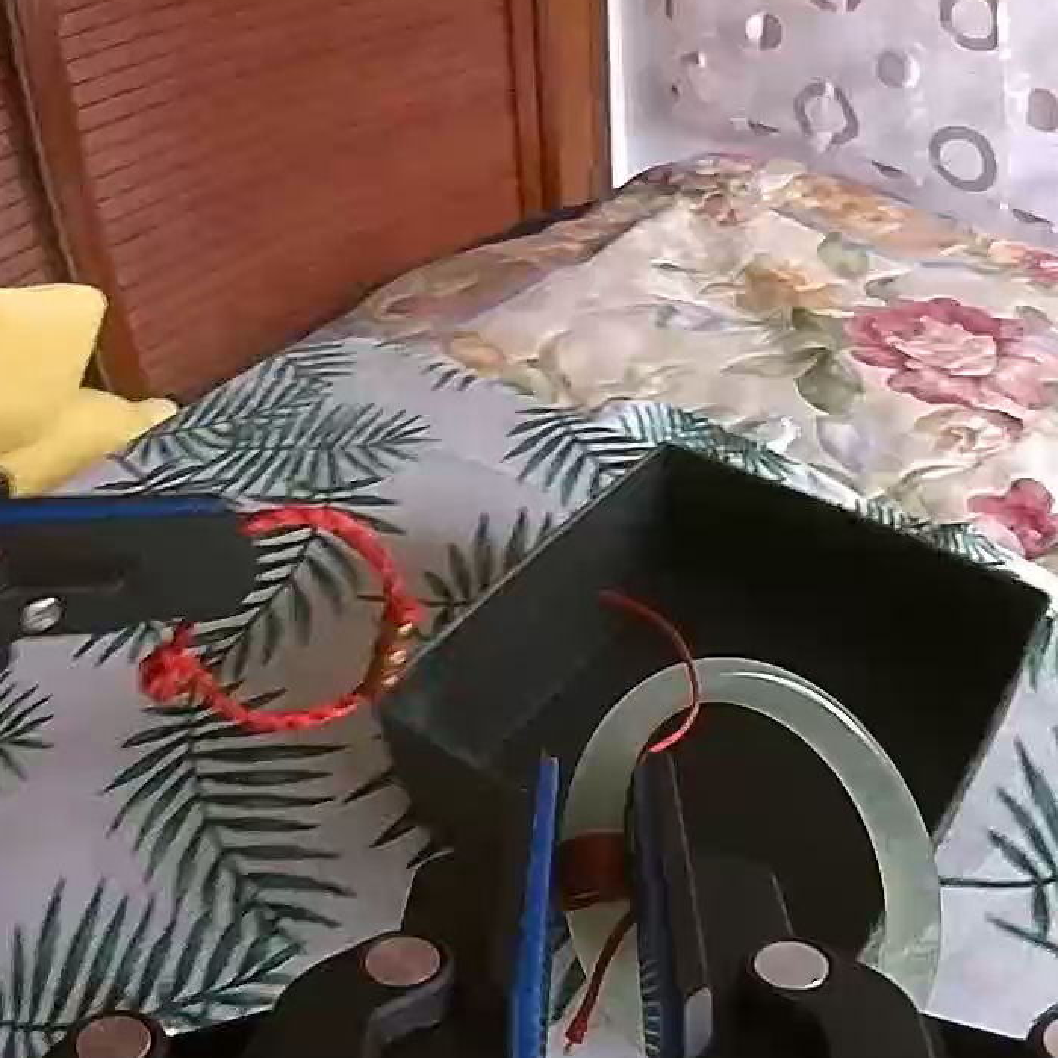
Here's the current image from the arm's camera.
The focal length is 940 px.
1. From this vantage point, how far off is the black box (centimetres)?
25.1 cm
